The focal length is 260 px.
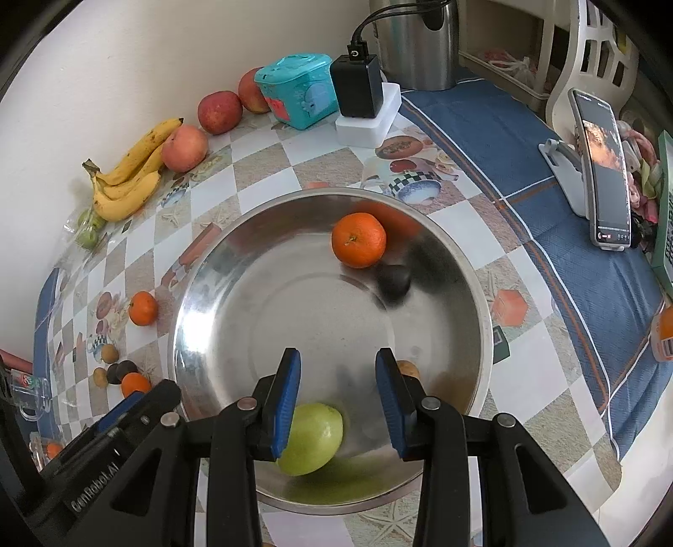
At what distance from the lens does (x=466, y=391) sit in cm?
13.2

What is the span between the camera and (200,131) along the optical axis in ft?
0.922

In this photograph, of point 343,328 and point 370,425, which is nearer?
point 370,425

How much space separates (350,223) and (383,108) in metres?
0.165

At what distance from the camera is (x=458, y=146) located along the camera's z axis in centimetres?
22.5

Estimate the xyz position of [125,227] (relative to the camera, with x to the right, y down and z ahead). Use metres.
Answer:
(-0.341, -0.100, 0.307)

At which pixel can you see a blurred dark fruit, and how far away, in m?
[393,279], 0.178 m

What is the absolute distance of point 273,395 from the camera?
8.4 cm

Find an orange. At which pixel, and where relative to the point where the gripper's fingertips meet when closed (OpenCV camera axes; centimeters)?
(359,245), offset (1.5, -6.6, 4.3)

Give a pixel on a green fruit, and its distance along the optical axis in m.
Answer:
(313, 438), 0.129 m

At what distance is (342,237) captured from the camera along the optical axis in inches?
6.94

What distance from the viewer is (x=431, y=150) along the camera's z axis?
9.01 inches

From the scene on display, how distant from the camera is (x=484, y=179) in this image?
205 mm

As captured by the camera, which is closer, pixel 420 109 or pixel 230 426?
pixel 230 426

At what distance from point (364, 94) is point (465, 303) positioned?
0.207m

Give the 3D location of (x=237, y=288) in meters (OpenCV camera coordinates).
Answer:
(-0.086, -0.001, 0.214)

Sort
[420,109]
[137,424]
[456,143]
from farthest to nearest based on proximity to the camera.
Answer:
[420,109], [456,143], [137,424]

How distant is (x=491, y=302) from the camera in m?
0.168

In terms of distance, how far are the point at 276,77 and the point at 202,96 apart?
0.752 feet
